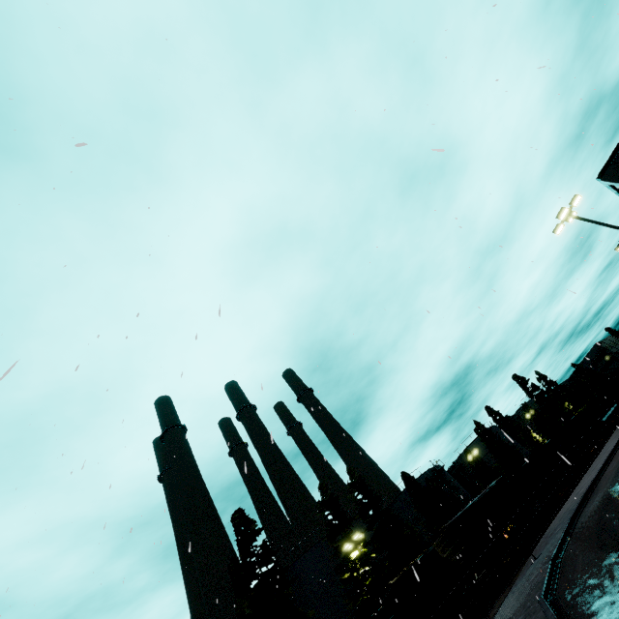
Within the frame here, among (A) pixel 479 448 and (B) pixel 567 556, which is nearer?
(B) pixel 567 556

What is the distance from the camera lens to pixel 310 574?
34000mm

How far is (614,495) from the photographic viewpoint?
58.0 ft

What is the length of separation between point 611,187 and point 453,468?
202 ft

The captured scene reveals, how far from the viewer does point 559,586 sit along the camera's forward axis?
13.8 m

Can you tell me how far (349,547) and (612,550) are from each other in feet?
83.2

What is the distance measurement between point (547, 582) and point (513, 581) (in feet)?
37.2

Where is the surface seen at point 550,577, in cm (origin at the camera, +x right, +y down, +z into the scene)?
(1194, 1328, 1531)

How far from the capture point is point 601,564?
457 inches

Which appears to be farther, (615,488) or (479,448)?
(479,448)

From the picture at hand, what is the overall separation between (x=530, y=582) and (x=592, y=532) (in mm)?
4699

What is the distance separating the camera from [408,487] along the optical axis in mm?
44594

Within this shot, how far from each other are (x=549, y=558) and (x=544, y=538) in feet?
29.7

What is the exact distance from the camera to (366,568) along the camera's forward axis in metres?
29.1

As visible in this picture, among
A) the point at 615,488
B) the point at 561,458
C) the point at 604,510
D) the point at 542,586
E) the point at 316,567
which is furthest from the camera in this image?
the point at 561,458

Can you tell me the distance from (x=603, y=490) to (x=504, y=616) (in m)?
11.3

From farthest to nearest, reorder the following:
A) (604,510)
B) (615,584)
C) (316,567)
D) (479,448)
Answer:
(479,448), (316,567), (604,510), (615,584)

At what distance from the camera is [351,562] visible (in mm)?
30078

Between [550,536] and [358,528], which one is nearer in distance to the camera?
[550,536]

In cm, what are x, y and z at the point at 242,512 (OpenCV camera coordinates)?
(-743, 2238, 3419)

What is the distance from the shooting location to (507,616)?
52.8ft

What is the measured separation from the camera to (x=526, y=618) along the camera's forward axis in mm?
13023

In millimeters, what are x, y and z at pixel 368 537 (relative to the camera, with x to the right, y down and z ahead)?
(7314, 28472, 38688)
